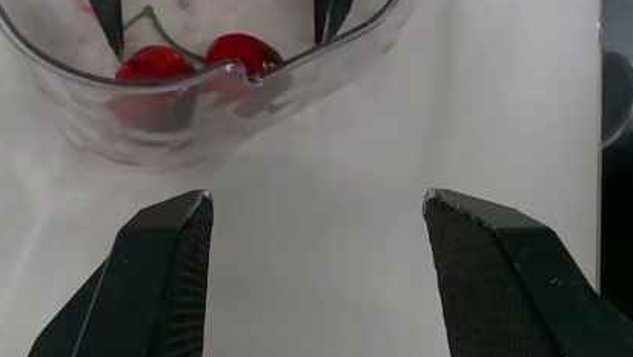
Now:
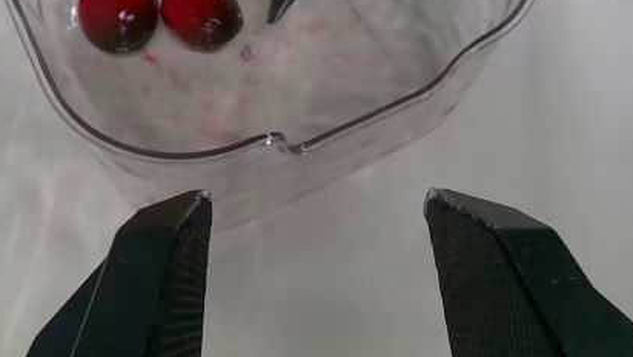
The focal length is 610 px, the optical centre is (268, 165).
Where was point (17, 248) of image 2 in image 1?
out of view
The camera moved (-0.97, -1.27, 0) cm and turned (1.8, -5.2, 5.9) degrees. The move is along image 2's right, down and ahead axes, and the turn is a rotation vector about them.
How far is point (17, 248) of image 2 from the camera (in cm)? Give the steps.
Match in image 1: out of view, so can't triangulate
Estimated depth: about 21.8 cm
